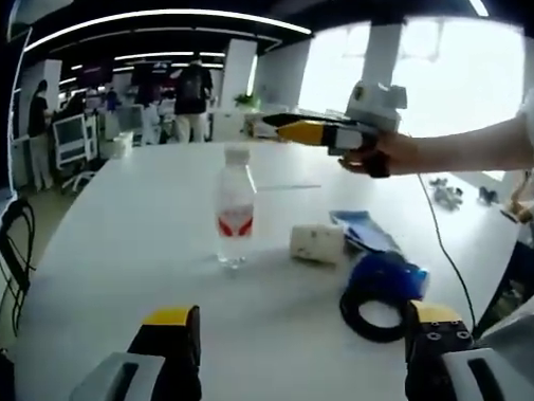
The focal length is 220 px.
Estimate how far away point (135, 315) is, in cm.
20.7
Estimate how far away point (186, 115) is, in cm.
235.0
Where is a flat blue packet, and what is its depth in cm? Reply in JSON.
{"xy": [366, 230], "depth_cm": 46.8}
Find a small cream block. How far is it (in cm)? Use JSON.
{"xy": [314, 243], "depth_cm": 34.6}
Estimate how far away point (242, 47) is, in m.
4.40
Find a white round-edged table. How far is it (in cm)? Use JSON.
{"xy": [126, 259], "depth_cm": 28.2}
